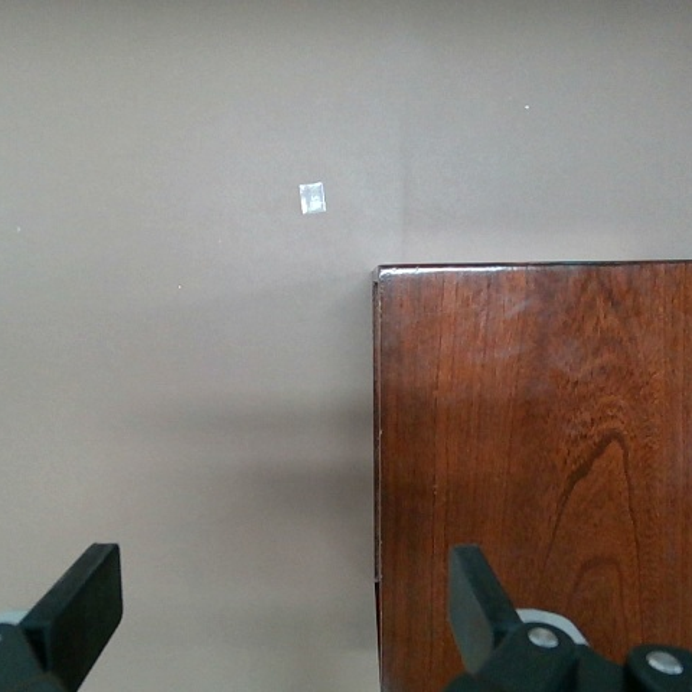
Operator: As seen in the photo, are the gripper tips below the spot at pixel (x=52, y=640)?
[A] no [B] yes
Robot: A
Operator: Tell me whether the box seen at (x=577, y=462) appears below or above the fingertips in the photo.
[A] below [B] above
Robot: B
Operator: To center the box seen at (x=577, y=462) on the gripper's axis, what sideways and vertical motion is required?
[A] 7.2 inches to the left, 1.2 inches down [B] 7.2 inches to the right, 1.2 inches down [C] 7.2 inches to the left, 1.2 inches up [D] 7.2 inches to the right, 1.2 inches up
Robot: B
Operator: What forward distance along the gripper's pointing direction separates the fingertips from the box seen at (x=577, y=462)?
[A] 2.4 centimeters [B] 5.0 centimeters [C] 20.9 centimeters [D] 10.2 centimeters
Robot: C
